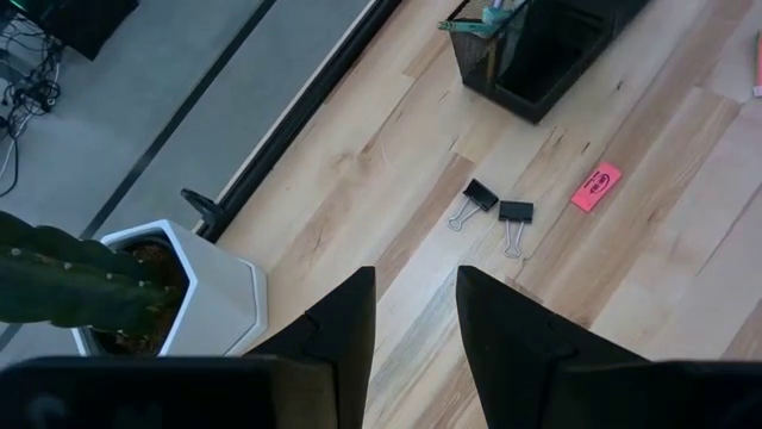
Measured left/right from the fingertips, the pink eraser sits 19.8 cm to the right.
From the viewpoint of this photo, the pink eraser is 37.8 cm away.
